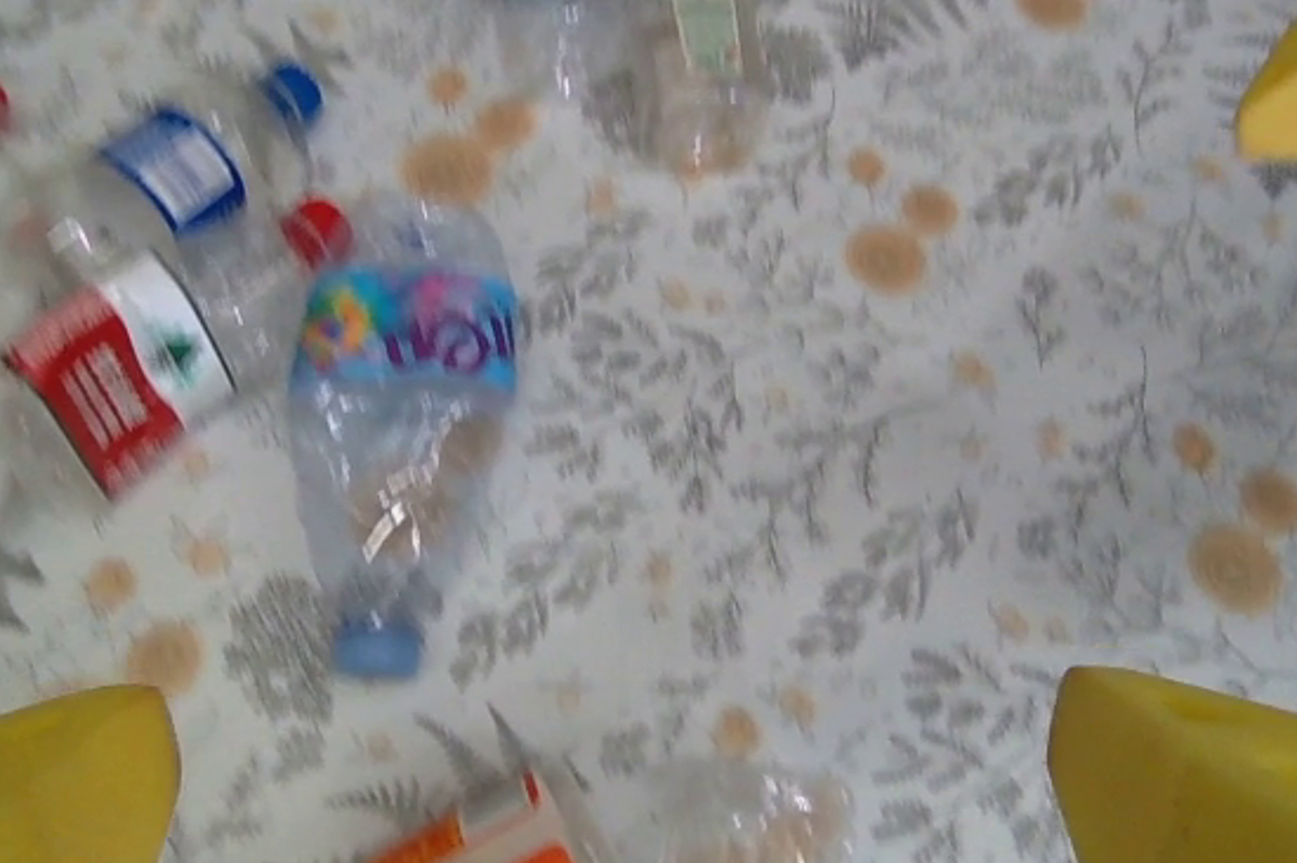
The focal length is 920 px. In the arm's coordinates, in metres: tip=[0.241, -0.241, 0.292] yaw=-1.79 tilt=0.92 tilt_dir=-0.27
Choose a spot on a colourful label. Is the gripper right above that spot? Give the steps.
Colourful label: at (409, 328)
Spot straight below the gripper: (559, 808)
Gap right in the picture ≈ -0.061 m
Gap up in the picture ≈ 0.171 m
Picture right, in the arm's axes = (cos(yaw), sin(yaw)) = (cos(-1.79), sin(-1.79)) = (-0.217, -0.976)
Picture up, in the arm's axes = (-sin(yaw), cos(yaw)) = (0.976, -0.217)
Move = gap right × picture right + gap up × picture up = -0.061 × (-0.217, -0.976) + 0.171 × (0.976, -0.217) = (0.180, 0.022) m
Target = tip + move = (0.241, -0.241) + (0.180, 0.022) = (0.421, -0.219) m
Length of the move = √(0.180² + 0.022²) = 0.181 m
Lined up (within 0.02 m)? 0.181 ≥ 0.02, so no
